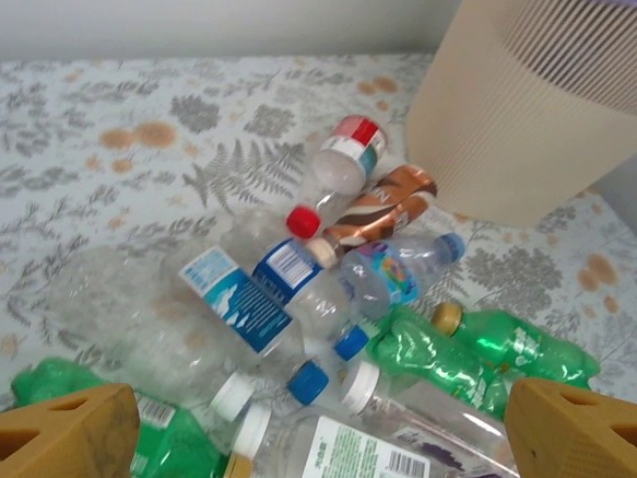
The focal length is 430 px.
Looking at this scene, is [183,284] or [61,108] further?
[61,108]

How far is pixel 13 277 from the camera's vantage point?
344 mm

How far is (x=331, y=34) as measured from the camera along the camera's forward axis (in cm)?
69.2

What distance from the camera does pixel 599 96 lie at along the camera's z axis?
381mm

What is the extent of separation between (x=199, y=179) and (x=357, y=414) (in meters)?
0.280

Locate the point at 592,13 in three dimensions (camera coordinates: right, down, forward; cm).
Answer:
(21.1, -17.4, 33.3)

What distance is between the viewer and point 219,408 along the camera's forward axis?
0.993 ft

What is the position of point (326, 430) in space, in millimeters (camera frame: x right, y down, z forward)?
(6, 140, 313)

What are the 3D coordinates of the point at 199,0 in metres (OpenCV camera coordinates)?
(-0.155, -0.309, 0.555)

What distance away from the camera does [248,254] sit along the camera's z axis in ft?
1.218

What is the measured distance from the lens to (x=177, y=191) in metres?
0.438

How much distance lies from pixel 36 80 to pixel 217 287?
33.5cm

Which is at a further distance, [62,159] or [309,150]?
[309,150]

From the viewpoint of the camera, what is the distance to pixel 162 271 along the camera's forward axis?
0.350 meters

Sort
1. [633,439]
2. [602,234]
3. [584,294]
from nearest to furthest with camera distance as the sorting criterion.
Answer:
[633,439] → [584,294] → [602,234]

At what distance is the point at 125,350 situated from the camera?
0.340m

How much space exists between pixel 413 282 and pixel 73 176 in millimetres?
342

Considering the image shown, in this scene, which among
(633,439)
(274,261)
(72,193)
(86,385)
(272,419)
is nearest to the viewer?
(633,439)

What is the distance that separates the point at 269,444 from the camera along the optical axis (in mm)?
318

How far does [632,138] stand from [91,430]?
0.514m

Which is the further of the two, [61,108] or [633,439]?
[61,108]

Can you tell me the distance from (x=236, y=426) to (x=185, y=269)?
127 millimetres

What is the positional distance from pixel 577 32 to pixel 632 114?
10.6cm
